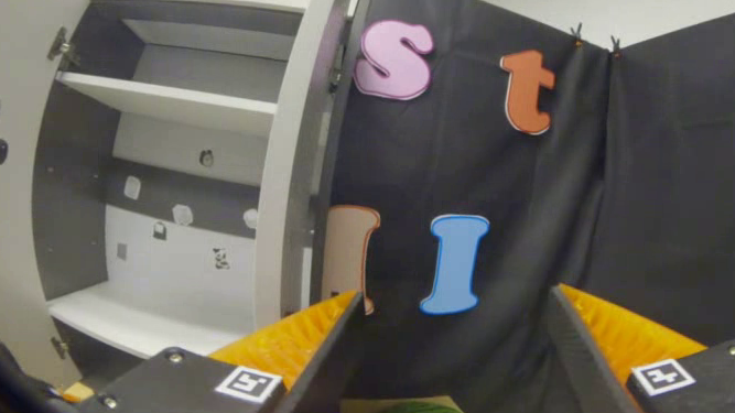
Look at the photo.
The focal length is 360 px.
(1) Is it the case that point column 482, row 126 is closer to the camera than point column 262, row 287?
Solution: no
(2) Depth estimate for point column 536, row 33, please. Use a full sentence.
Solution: Point column 536, row 33 has a depth from the camera of 33.2 inches.
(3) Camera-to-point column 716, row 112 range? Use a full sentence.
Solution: Relative to the camera, point column 716, row 112 sits at a depth of 19.8 inches.
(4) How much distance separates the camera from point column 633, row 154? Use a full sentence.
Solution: The picture puts point column 633, row 154 at a depth of 30.0 inches.
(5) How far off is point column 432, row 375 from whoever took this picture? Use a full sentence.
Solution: Point column 432, row 375 is at a depth of 35.9 inches.
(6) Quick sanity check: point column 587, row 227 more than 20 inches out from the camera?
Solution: yes
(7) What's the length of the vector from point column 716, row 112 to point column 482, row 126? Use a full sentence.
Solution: Between point column 716, row 112 and point column 482, row 126, the distance is 24.8 inches.
